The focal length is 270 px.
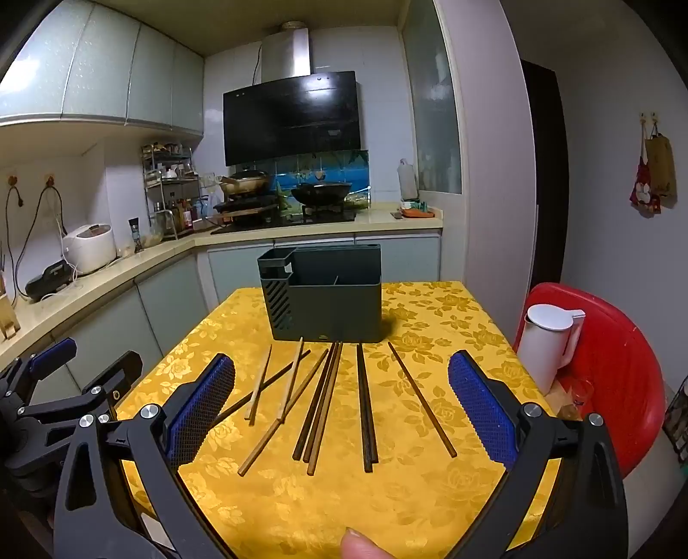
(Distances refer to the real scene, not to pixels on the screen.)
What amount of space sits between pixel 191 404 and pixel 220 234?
1317mm

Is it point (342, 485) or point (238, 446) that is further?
point (238, 446)

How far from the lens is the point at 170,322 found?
3.236 feet

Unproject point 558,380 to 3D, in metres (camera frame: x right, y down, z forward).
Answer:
(0.643, 0.290, 0.544)

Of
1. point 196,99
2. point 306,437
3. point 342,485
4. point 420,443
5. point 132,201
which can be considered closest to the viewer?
point 342,485

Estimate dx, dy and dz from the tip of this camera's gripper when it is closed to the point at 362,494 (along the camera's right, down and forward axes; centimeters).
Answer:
(2.0, 17.7, 7.3)

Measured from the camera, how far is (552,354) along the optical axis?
1.556 ft

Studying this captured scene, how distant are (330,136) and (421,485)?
158.0cm

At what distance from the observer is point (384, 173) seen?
1.555 metres

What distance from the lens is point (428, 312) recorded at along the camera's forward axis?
558 millimetres

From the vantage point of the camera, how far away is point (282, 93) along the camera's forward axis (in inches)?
50.07

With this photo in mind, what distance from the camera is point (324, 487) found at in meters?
0.213

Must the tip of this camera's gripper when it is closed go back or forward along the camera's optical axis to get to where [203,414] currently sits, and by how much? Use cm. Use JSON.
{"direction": "back", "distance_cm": 5.0}

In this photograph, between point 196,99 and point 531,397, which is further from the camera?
point 196,99

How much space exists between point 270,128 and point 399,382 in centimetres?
154.8

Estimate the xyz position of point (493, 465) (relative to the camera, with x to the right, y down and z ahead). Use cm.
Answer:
(16.8, 20.2, 20.4)

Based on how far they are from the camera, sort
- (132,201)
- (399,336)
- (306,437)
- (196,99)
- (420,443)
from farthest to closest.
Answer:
(196,99)
(132,201)
(399,336)
(306,437)
(420,443)

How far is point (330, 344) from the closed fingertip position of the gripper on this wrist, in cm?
35.8

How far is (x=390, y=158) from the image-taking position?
4.984 ft

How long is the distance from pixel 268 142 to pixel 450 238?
117.2 centimetres

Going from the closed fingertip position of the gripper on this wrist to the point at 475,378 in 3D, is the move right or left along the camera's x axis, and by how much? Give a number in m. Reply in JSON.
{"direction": "right", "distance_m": 0.049}

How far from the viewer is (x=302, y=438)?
0.276 metres

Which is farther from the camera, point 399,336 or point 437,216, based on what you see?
point 437,216

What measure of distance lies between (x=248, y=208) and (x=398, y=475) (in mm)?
1300

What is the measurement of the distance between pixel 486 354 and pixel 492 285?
2.008 feet

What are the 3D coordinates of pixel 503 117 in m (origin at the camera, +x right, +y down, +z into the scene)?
(0.574, -0.586, 0.671)

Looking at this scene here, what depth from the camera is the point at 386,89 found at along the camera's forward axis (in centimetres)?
134.8
